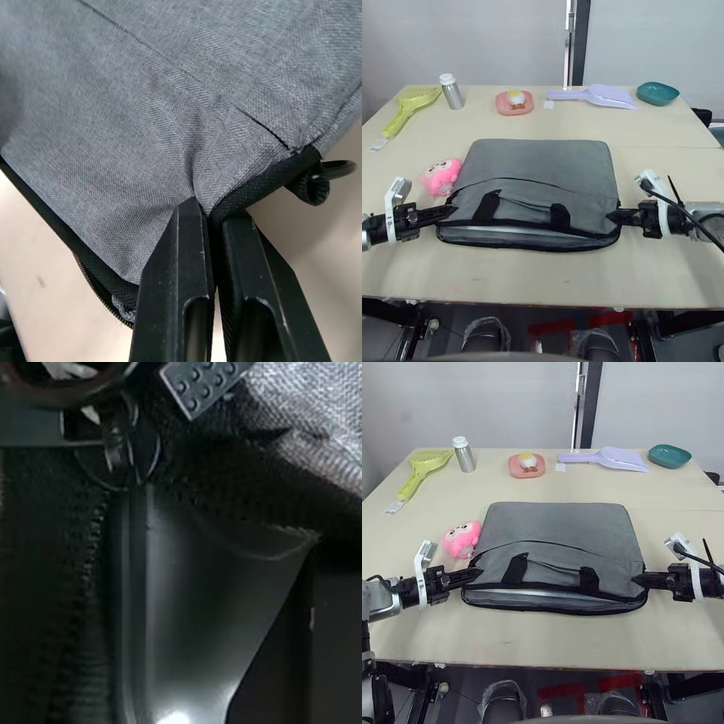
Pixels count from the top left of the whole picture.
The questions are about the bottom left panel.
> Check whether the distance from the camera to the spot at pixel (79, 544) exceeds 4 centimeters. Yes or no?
Yes
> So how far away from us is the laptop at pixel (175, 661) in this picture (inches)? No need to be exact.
The laptop at pixel (175, 661) sits about 4 inches away.
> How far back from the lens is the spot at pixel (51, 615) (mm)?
I'd estimate 93 millimeters.
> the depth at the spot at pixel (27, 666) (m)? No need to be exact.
Looks like 0.10 meters.
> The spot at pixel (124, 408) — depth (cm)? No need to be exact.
8 centimeters, roughly.
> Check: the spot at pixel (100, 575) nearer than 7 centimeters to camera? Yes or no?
No
